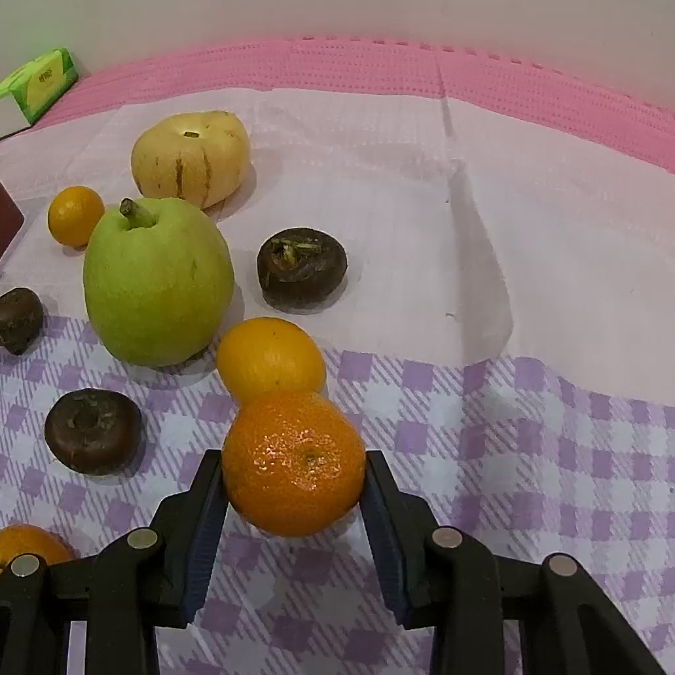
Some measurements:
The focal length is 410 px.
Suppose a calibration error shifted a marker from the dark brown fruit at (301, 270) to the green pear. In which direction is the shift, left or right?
Left
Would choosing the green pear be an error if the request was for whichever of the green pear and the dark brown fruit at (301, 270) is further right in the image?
Yes
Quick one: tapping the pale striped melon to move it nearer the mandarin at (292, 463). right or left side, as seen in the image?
Left
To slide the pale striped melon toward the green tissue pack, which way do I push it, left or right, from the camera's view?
Left
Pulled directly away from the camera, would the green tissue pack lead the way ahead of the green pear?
Yes
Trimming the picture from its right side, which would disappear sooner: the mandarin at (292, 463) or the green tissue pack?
The mandarin
